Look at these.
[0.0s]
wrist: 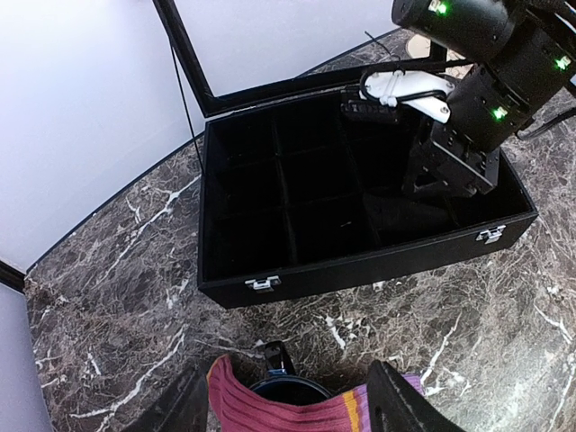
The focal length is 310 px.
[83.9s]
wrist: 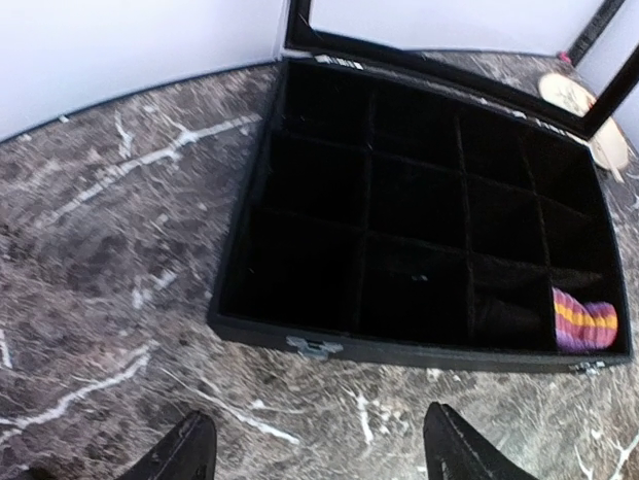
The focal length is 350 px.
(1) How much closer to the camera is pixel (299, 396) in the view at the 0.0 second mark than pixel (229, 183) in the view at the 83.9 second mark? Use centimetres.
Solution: 9.1 cm
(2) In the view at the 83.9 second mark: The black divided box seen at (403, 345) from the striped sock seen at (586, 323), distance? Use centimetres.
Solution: 19.7 cm
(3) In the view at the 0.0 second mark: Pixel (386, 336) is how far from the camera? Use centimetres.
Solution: 28.8 cm
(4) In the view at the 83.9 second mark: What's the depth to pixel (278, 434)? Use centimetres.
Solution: 23.4 cm
